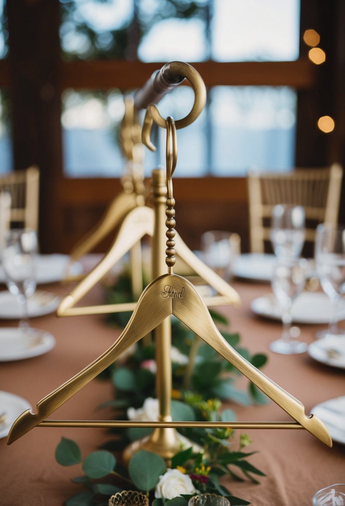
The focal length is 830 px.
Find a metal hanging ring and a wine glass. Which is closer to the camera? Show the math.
Metal hanging ring: pixel (189, 117), depth ≈ 99.5 cm
Wine glass: pixel (286, 298), depth ≈ 173.1 cm
Compare the depths: 99.5 < 173.1
Answer: metal hanging ring
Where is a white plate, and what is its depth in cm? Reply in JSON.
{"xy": [260, 266], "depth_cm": 262.0}
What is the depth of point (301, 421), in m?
0.953
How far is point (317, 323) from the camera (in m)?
1.893
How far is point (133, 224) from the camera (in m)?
1.274
